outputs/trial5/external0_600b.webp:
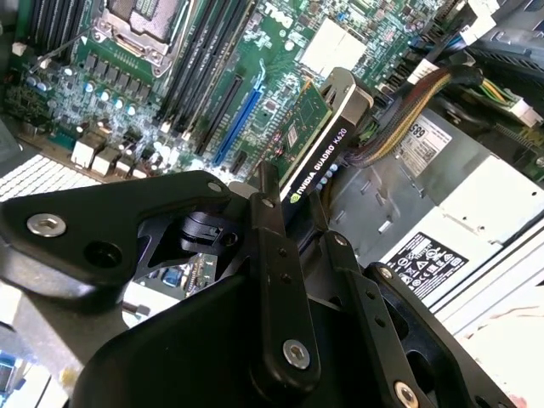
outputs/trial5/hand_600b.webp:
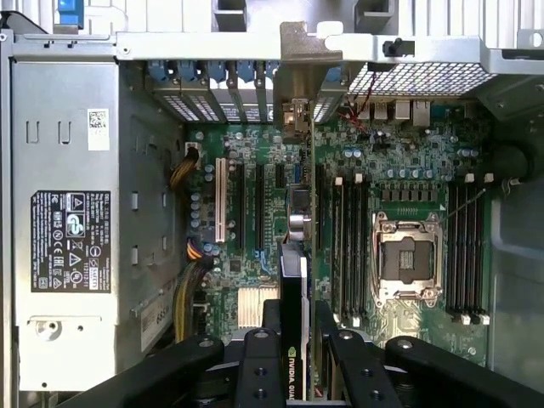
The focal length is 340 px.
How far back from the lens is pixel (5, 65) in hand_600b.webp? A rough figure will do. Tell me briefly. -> Depth: 20 centimetres.
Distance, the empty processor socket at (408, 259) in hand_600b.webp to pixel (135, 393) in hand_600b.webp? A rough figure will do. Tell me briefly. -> Roughly 33 centimetres in a straight line.
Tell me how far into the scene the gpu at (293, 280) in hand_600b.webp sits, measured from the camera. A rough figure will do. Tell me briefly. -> Approximately 14 centimetres.
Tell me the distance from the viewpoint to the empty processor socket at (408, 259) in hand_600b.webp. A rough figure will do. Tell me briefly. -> About 36 centimetres from the camera.
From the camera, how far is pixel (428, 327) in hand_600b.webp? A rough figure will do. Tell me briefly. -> Maybe 36 centimetres.
